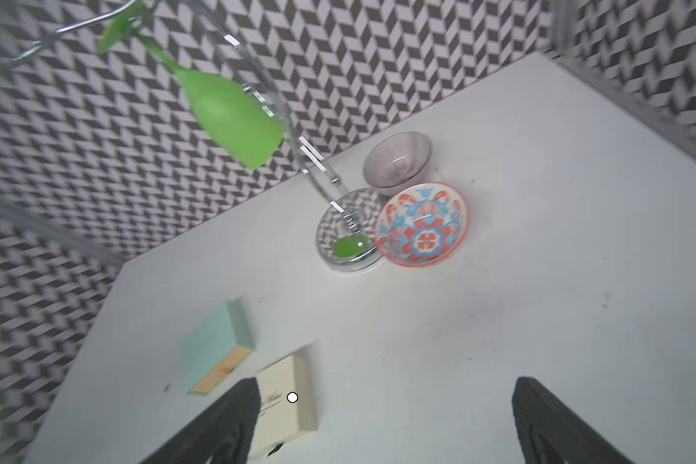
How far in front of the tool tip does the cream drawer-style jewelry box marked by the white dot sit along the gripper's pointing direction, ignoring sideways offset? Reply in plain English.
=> The along-axis distance from the fingertips to the cream drawer-style jewelry box marked by the white dot works out to 124 millimeters.
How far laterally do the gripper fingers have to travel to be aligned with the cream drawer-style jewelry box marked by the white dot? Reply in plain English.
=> Measured left/right from the fingertips, the cream drawer-style jewelry box marked by the white dot sits 81 millimeters to the left.
